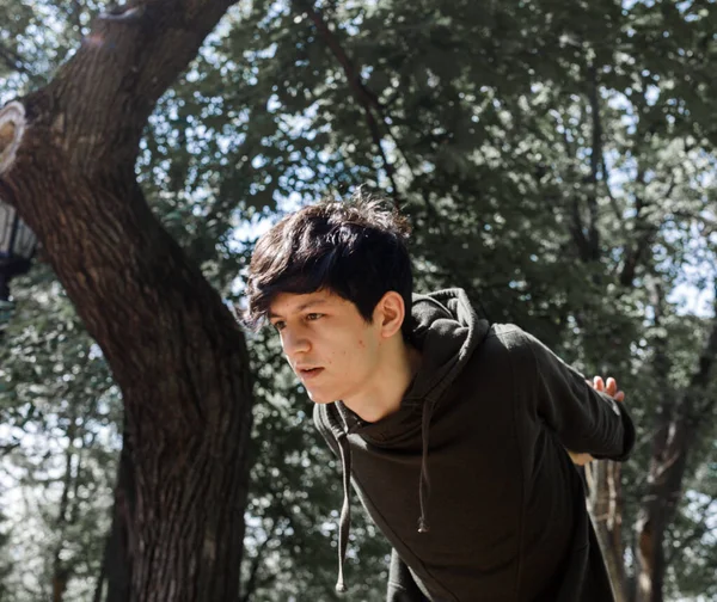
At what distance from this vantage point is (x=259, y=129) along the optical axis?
5.66 m

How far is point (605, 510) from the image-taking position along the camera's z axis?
657cm

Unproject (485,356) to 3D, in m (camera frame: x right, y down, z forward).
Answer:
(0.28, 0.12, 2.09)

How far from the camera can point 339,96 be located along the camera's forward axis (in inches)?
230

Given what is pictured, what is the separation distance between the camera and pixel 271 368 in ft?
20.9

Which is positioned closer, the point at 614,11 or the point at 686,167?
the point at 614,11

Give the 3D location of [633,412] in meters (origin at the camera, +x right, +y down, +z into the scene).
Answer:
(3.67, 1.49, 12.45)

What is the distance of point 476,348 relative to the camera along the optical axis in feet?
6.92

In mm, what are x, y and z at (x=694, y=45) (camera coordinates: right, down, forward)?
(1892, -1435, 5262)

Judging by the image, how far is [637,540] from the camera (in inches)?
417

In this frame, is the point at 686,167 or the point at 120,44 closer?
the point at 120,44

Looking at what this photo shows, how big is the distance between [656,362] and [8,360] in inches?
311

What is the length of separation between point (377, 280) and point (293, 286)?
7.5 inches

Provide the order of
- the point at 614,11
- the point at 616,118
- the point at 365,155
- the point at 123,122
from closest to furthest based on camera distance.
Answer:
the point at 123,122, the point at 614,11, the point at 365,155, the point at 616,118

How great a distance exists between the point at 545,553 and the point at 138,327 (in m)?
2.54

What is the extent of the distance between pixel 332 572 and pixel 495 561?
767 cm

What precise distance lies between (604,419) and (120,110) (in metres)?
2.80

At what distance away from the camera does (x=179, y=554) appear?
4.24 metres

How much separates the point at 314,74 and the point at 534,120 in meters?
2.50

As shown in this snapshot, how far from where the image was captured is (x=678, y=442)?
1104cm

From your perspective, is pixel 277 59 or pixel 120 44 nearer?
pixel 120 44

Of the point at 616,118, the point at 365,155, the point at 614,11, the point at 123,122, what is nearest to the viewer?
the point at 123,122

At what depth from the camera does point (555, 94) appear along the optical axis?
7773 millimetres
